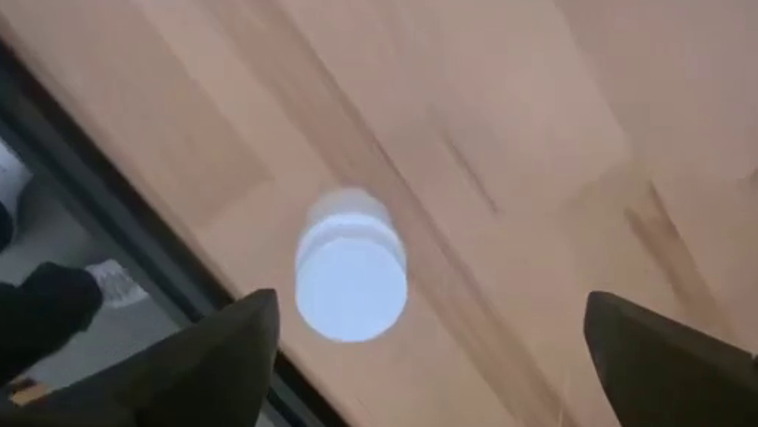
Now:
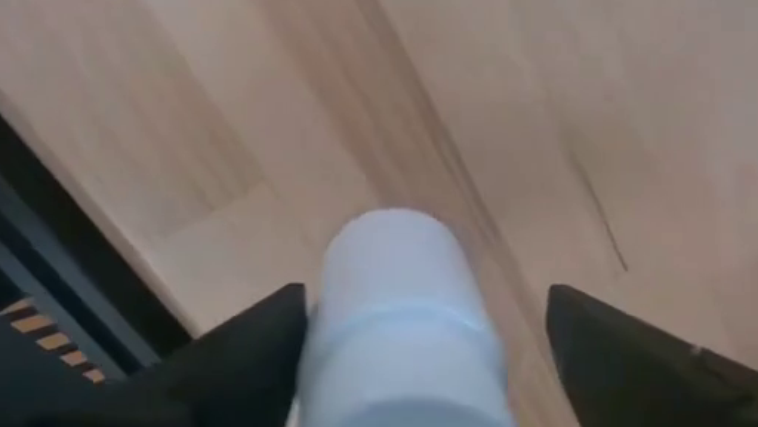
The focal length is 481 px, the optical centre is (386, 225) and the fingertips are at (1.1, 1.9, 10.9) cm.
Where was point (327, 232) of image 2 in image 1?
[308, 203]
